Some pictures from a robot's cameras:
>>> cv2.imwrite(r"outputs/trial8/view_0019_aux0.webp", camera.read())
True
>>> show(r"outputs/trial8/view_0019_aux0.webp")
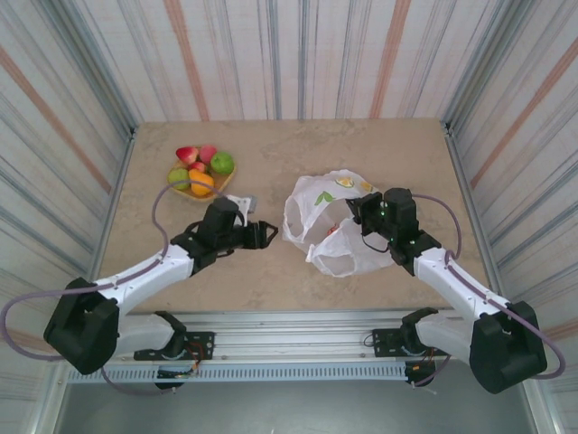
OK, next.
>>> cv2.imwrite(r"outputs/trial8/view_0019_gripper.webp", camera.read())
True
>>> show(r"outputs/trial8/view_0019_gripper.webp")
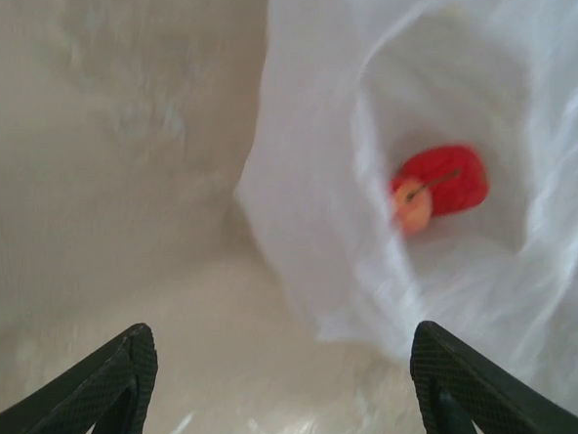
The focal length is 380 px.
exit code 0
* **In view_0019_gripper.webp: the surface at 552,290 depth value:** 41cm
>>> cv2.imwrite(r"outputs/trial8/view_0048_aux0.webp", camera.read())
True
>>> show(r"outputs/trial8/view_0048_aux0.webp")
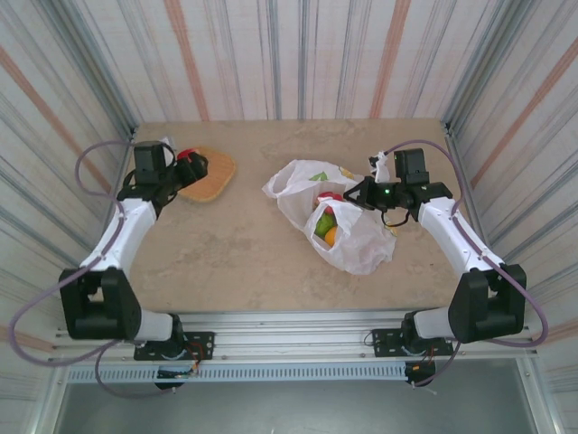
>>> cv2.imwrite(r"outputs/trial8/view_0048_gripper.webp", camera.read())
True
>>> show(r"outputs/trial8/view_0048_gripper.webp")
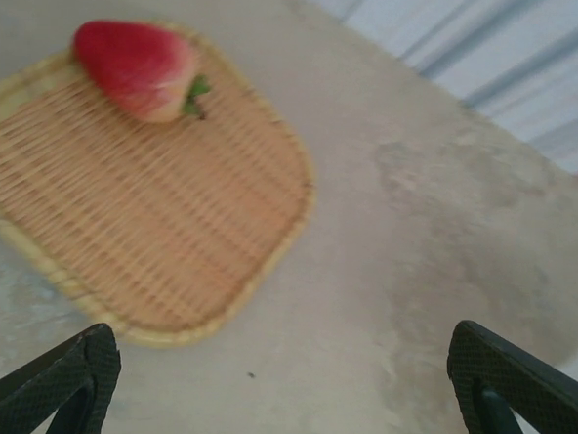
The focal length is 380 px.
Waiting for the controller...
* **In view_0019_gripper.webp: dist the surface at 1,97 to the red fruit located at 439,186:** 26cm
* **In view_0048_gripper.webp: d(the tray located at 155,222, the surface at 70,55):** 12cm
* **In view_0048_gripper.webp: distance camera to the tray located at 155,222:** 25cm
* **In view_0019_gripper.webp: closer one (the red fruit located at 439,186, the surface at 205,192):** The surface at 205,192
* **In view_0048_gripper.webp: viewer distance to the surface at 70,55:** 24cm
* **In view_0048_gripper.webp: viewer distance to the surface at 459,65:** 45cm
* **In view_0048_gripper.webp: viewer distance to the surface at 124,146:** 26cm
